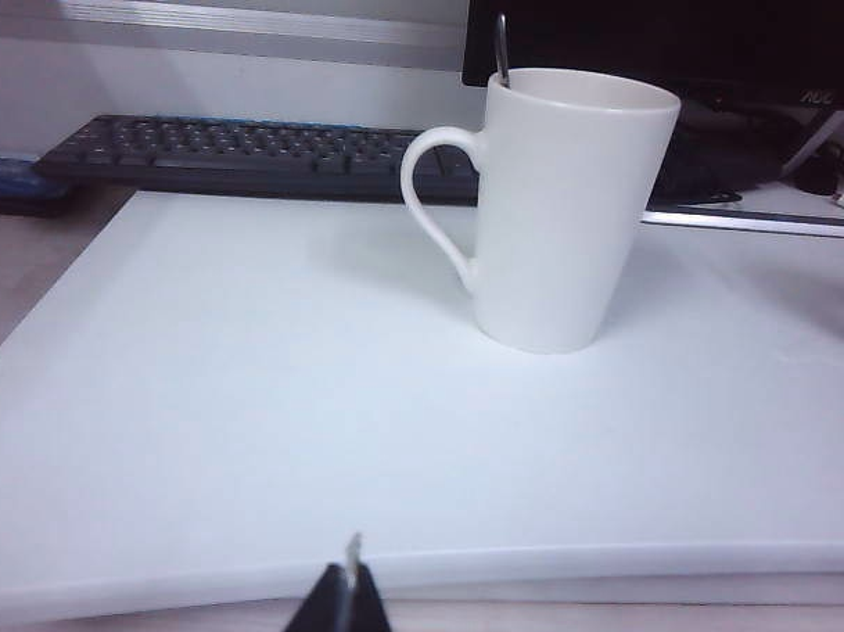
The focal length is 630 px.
fingertip advance needed to reach the white cup located at <567, 208> (centimetres) = 20.5
lateral correction for the white cup located at <567, 208> = right
